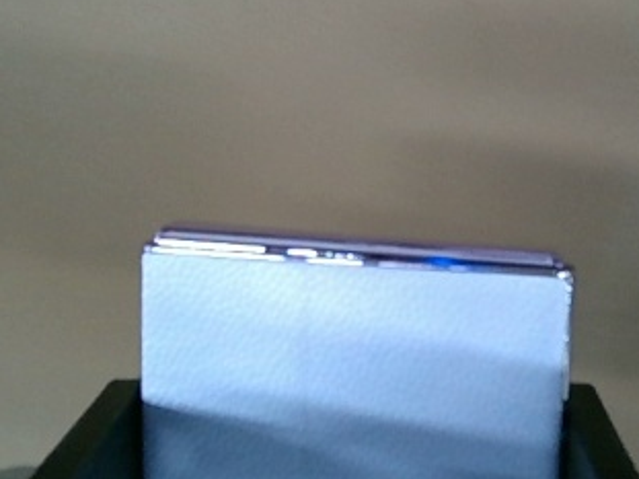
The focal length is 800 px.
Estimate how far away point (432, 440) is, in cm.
13.3
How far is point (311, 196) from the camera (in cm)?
33.7
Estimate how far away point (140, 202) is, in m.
0.342
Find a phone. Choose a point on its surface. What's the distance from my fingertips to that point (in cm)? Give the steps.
Where the fingertips would meet: pixel (359, 412), depth ≈ 16.4 cm
Phone: pixel (354, 397), depth ≈ 13.3 cm
Ahead = object depth − fingertip depth = 13.3 − 16.4 = -3.1 cm
Right of the fingertips ≈ 0.1 cm
Down from the fingertips ≈ -1.4 cm
Straight-line distance = √(ahead² + right² + down²) = √((-3.1)² + 0.1² + (-1.4)²) = 3.4 cm
